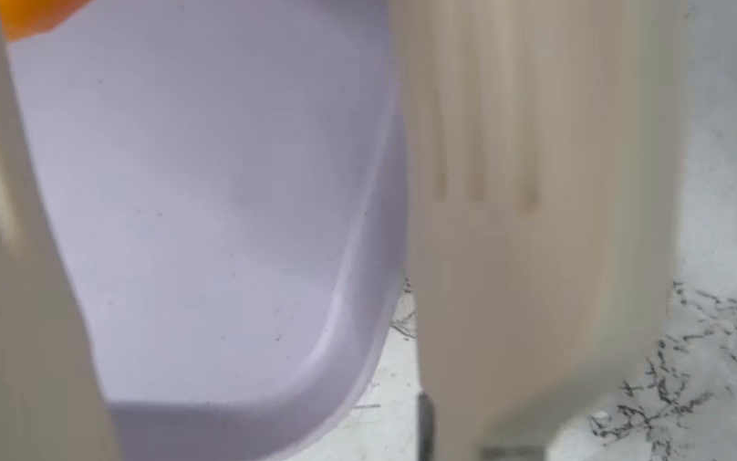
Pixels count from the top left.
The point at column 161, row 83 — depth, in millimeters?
About 106mm
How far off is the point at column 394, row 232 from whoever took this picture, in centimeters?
About 12.8cm
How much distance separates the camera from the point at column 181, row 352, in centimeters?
About 13.4cm
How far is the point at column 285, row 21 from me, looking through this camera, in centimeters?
About 10.7cm
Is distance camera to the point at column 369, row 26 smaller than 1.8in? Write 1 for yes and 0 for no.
0
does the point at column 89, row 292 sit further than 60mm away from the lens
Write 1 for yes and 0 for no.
1
